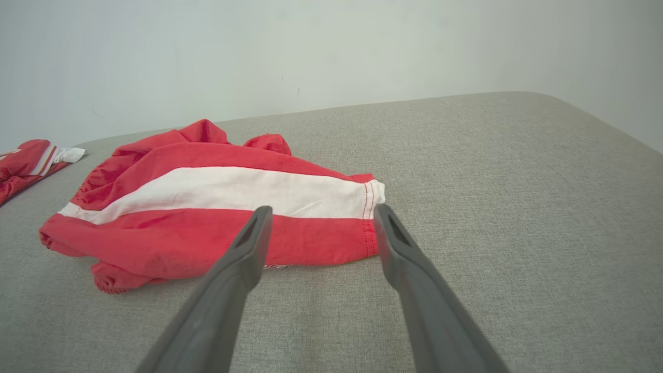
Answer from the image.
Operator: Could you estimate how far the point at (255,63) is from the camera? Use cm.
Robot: ~57.8 centimeters
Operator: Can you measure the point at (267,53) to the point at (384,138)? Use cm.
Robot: ~41.3 centimeters
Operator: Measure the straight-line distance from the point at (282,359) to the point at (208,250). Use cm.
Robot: ~9.0 centimeters
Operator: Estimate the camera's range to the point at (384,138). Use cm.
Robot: ~32.1 centimeters
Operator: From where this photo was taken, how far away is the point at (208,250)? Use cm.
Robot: ~18.2 centimeters
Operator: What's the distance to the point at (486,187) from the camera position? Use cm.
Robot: ~23.2 centimeters
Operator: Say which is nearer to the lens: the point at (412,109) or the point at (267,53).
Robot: The point at (412,109)
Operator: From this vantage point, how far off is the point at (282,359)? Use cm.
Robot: ~16.0 centimeters
